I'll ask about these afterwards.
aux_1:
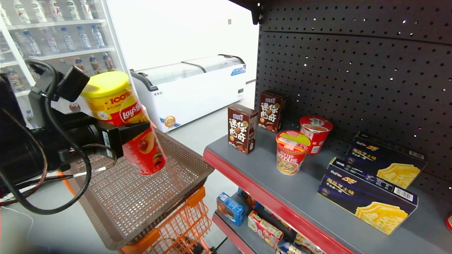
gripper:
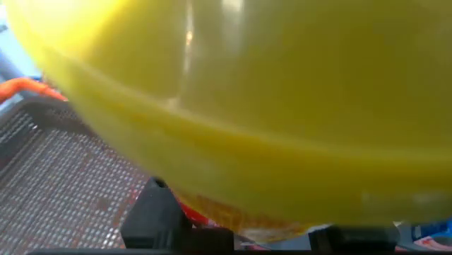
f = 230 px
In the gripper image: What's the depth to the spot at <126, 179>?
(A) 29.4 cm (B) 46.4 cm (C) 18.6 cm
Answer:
(B)
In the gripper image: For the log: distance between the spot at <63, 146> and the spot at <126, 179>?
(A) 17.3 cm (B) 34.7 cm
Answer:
(A)
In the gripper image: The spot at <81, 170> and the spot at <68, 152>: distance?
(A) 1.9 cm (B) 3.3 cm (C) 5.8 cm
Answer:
(C)
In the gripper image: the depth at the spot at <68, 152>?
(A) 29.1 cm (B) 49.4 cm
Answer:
(B)
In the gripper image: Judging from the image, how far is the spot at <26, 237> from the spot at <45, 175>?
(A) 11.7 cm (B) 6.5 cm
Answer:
(A)
